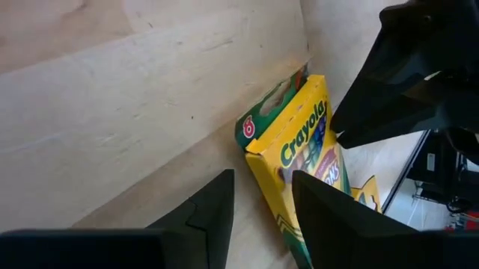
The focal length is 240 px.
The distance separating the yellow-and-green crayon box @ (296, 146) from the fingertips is 2.5 cm.
